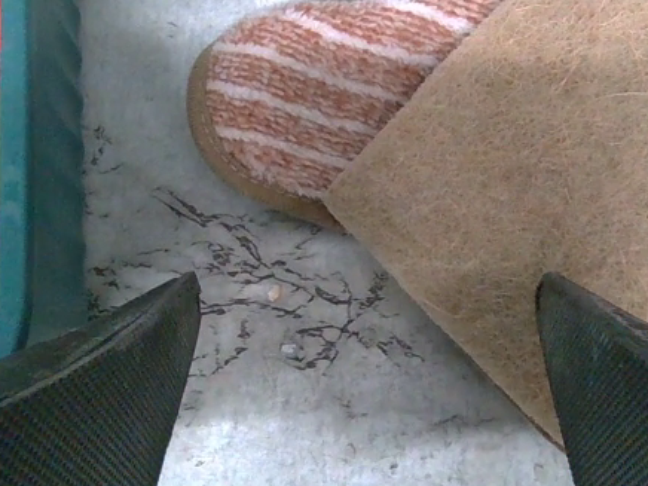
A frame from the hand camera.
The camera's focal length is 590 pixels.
I need to know which is nearer the camera, the surface at [130, 204] or the surface at [37, 146]. Return JSON.
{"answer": "surface at [37, 146]"}
How far would I have to move to get from the surface at [130, 204] to the surface at [24, 214] in a straight line in cm? A rough figure will do. Return JSON.
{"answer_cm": 7}
Measure the straight-line distance from the surface at [330, 253] to the surface at [293, 470]. Measure in cm. A rough figure will do. Return JSON.
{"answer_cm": 6}
How far off is the surface at [330, 253] from whoever took this picture in cm? A rough figure will do. Return JSON.
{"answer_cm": 18}
Depth estimate for the surface at [275, 89], please. Measure in cm. A rough figure will do. Return JSON.
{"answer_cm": 17}
